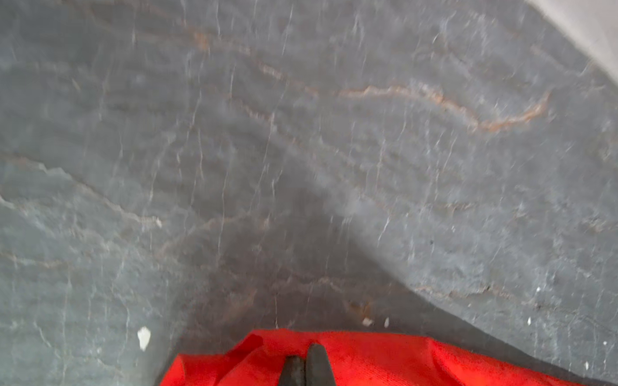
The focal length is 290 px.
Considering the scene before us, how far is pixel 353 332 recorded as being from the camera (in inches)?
7.25

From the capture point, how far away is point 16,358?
0.454 feet

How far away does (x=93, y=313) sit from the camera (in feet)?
0.48

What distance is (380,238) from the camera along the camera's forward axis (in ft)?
0.64

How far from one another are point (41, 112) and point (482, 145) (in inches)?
10.78

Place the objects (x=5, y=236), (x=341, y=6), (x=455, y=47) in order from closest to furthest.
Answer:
(x=5, y=236) < (x=341, y=6) < (x=455, y=47)

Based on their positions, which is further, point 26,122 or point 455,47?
point 455,47

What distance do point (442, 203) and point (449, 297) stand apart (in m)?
0.06

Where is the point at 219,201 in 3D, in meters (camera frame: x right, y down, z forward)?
(-0.051, 0.004, 0.168)

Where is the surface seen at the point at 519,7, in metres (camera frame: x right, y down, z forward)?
(0.169, -0.139, 0.240)

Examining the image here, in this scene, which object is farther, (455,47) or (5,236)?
(455,47)

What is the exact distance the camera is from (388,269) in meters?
0.19

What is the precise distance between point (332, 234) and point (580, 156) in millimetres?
229

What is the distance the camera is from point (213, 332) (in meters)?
0.16

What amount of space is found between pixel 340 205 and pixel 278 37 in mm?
104

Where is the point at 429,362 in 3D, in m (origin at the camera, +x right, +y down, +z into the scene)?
(0.080, 0.105, 0.193)

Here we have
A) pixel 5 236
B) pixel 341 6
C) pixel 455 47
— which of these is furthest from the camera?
pixel 455 47

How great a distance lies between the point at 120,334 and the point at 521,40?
1.097 feet

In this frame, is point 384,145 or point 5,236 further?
point 384,145

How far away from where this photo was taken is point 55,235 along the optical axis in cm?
14.6

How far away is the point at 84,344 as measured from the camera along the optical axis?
0.15 metres

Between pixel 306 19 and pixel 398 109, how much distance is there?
8.1cm

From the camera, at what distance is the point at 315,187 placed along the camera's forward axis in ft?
0.60
